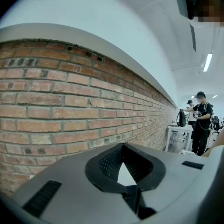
In the actual world, pixel (171, 66) is how far from pixel (113, 128)? (Unit: centimetres)
They're about 332.8 cm apart.
Does the camera see pixel (171, 66) from a shorter distance than pixel (113, 138)? (yes/no)
No
From the camera's viewpoint, is pixel (113, 128) closer in than pixel (97, 104)? (yes/no)
No
How much is the distance from pixel (169, 125) to pixel (170, 93)? (Unit: centimetres)
Looks like 89.3 cm.
I'm wondering how far pixel (177, 149) is from pixel (113, 138). (Unit: centimetres)
It comes to 253.9 cm.
Need depth of pixel (177, 149) from the camera. (Unit: centimetres)
138.9 cm or so.
